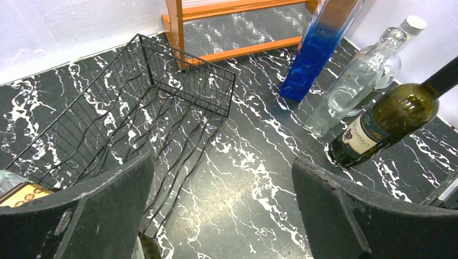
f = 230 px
Question: Which way is the bottle near (x=403, y=111) from the fingertips, left or right, and how far? Reply in plain English.
Answer: Roughly 11 inches to the right.

Question: how far is the bottle near (x=403, y=111) in front of gripper along the direction its pointing
Reply in plain English.
Answer: Close to 6 inches.

Question: Hey, is the brown label near (x=27, y=191) within 20 inches of your fingertips right now? True or false?
Answer: True.

